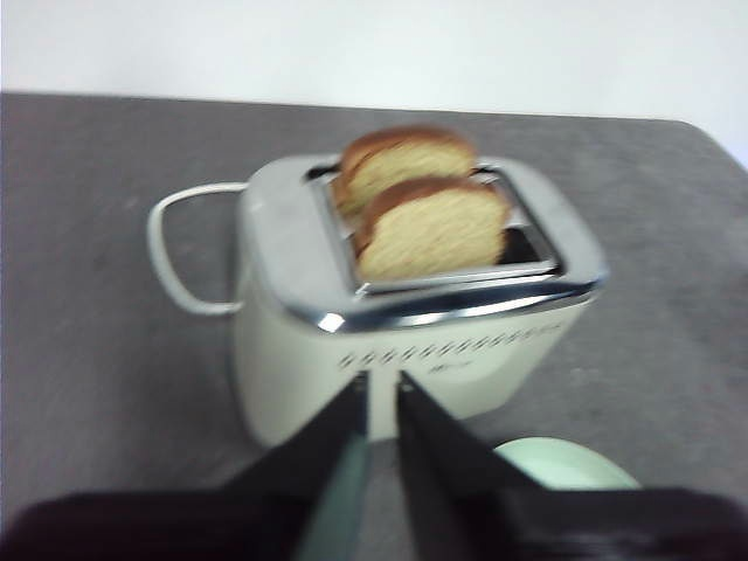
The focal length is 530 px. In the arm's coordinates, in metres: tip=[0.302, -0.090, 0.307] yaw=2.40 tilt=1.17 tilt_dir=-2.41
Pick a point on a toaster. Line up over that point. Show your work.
Toaster: at (275, 233)
Where the gripper would land: below the image
Error right in the image ≈ -0.044 m
Error up in the image ≈ 0.185 m
Image right, in the arm's axes = (cos(yaw), sin(yaw)) = (cos(2.40), sin(2.40)) = (-0.737, 0.675)
Image up, in the arm's axes = (-sin(yaw), cos(yaw)) = (-0.675, -0.737)
Move = error right · image right + error up · image up = -0.044 · (-0.737, 0.675) + 0.185 · (-0.675, -0.737) = (-0.092, -0.166) m
Target = tip + move = (0.302, -0.090) + (-0.092, -0.166) = (0.210, -0.256) m
Length of the move = √((-0.092)² + (-0.166)²) = 0.190 m
Already lined up (within 0.02 m)? 0.190 ≥ 0.02, so no
